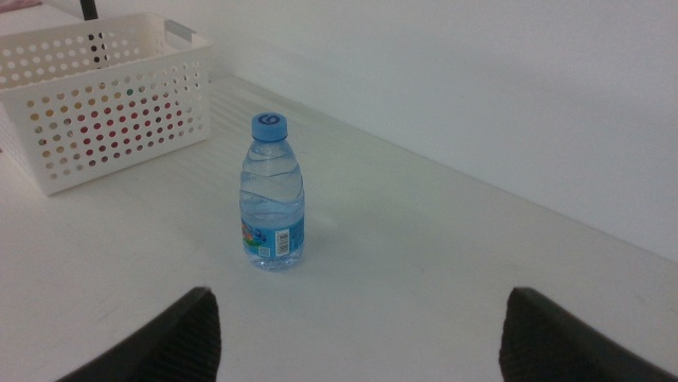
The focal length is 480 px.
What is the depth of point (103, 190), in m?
0.606
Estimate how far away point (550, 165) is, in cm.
61.1
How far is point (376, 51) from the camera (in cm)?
70.2
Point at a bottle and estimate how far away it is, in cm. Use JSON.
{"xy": [271, 181], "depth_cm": 44.0}
